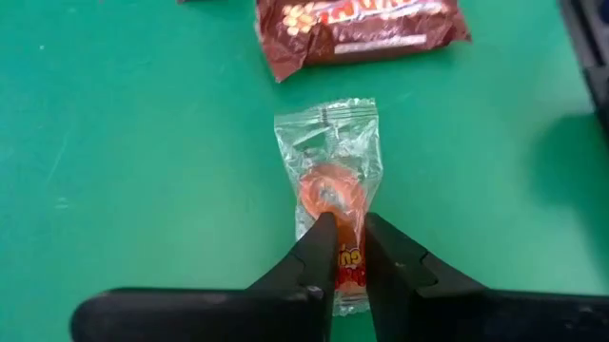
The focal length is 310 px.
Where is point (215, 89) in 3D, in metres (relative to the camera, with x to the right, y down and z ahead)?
(-0.042, -0.039, 0.140)

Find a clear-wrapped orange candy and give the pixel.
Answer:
[330, 185]

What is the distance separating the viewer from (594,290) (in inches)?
4.32

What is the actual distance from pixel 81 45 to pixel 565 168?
22.9cm

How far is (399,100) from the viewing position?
0.458 ft

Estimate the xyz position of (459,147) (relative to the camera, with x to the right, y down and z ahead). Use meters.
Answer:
(0.065, -0.011, 0.131)

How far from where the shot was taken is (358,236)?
97 mm

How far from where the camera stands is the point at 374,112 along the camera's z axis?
0.420 ft

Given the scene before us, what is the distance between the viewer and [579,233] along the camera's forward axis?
117 mm

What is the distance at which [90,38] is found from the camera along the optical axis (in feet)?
0.50

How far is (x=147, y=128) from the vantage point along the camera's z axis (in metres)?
0.13

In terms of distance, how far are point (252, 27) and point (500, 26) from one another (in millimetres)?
129

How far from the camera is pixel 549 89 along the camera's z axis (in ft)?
0.47

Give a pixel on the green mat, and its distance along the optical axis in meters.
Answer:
(125, 142), 0.129 meters

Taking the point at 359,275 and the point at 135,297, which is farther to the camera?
the point at 359,275

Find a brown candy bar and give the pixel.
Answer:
(357,29)

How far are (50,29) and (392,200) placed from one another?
18.4 cm

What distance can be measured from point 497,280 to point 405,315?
7.0 centimetres

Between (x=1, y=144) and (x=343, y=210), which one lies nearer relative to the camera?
(x=343, y=210)

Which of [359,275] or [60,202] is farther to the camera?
[60,202]
